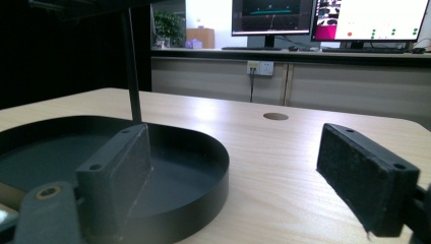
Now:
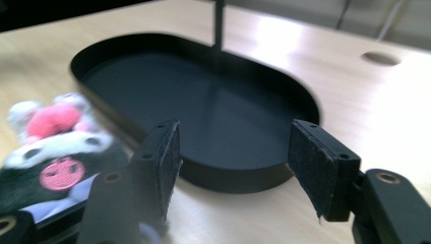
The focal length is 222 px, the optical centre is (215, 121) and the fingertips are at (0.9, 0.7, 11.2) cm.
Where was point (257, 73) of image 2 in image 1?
[175, 137]
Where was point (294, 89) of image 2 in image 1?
[206, 144]
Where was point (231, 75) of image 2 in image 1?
[153, 143]
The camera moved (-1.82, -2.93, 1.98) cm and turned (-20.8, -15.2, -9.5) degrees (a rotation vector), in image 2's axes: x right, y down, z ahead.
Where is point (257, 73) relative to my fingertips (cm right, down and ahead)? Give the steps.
Match in image 1: (175, 137)
Lens distortion: small
With the camera's turn undone = (175, 137) rotated by (20.8, 15.2, 9.5) degrees = (239, 53)
Parallax in y = 53 - 73 = -20 px
Pixels from centre = 53 - 121 = -68 px
Depth = (focal length * move down - pixels from centre * move ahead) / parallax = (222 * (-2.93) - (-68) * 1.98) / (-20) = (-650.46 - (-134.64)) / (-20) = -515.82 / (-20) = 25.8 cm
Right of the camera = (x - centre x) * depth / focal length = (257 - 215) * 25.8 / 222 = 4.9 cm
Down from the camera = (y - centre y) * depth / focal length = (73 - 121) * 25.8 / 222 = -5.6 cm
Offset = (right, down, depth) - fingertips = (4.9, -5.6, 25.8) - (0.9, 0.7, 11.2) = (4.0, -6.3, 14.6) cm
Is that point where the fingertips would close? no
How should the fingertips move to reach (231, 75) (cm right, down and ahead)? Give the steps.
Match in image 1: (153, 143)
Lens distortion: small
With the camera's turn undone = (153, 143) rotated by (20.8, 15.2, 9.5) degrees = (217, 56)
Parallax in y = 56 - 75 = -19 px
Pixels from centre = 56 - 121 = -65 px
Depth = (focal length * move down - pixels from centre * move ahead) / parallax = (222 * (-2.93) - (-65) * 1.98) / (-19) = (-650.46 - (-128.7)) / (-19) = -521.76 / (-19) = 27.5 cm
Right of the camera = (x - centre x) * depth / focal length = (231 - 215) * 27.5 / 222 = 2.0 cm
Down from the camera = (y - centre y) * depth / focal length = (75 - 121) * 27.5 / 222 = -5.7 cm
Offset = (right, down, depth) - fingertips = (2.0, -5.7, 27.5) - (0.9, 0.7, 11.2) = (1.1, -6.4, 16.3) cm
Is that point where the fingertips would close? no
